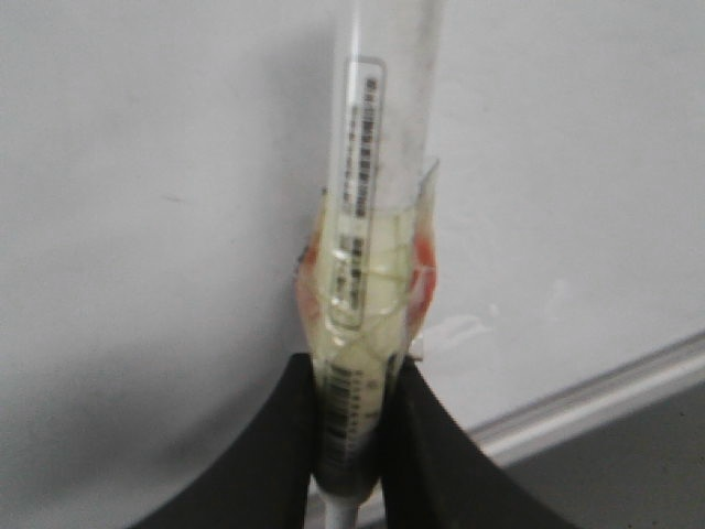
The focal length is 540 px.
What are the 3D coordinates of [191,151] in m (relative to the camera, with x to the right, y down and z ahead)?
(-0.033, -0.019, 0.113)

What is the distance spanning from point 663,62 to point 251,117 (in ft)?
0.326

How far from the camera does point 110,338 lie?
126mm

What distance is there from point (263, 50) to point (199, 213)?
0.121 ft

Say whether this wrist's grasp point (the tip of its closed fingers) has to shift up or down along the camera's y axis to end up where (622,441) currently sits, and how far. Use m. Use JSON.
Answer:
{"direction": "down", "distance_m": 0.038}

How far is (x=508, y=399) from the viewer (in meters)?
0.171

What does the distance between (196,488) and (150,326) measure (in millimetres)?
66

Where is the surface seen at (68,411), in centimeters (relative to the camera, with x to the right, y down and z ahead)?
(-6.8, 4.1, 13.2)

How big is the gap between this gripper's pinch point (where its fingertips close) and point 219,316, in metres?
0.038

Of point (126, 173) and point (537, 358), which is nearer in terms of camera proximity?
point (126, 173)

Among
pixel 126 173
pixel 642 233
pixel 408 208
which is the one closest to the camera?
pixel 408 208

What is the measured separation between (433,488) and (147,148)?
0.083 metres

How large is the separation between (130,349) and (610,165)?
0.128m

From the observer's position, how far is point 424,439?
82mm

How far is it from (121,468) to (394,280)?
101mm

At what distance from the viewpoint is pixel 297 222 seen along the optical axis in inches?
4.91

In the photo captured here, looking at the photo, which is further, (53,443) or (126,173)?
(53,443)

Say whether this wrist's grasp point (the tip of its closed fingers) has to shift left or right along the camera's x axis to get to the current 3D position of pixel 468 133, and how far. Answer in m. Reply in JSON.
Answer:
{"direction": "right", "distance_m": 0.027}

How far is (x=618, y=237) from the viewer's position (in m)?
0.153

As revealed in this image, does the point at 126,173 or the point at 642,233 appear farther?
the point at 642,233

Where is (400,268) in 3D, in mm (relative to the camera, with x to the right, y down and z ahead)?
(8, 4, 87)

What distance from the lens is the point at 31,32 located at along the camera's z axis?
0.319 ft

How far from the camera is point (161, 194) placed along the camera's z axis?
11.5 centimetres

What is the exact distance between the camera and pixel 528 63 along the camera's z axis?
0.124 meters

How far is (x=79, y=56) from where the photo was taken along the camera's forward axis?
10.1 centimetres

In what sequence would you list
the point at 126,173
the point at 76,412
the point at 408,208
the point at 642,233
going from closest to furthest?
1. the point at 408,208
2. the point at 126,173
3. the point at 76,412
4. the point at 642,233

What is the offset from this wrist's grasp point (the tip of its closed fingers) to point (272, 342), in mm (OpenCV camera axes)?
(-20, -8, 21)
